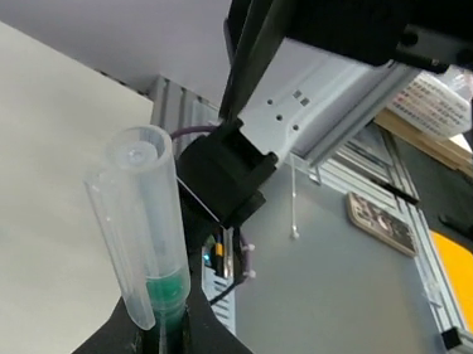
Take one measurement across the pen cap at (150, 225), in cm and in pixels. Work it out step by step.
Real size ≈ 1.4 cm
Edges: (102, 232), (181, 222)
Apparent size = sqrt((181 - 102)^2 + (232 - 222)^2) = 80 px
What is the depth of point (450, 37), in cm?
17.0
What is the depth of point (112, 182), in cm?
7.5
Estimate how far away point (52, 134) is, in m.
0.565
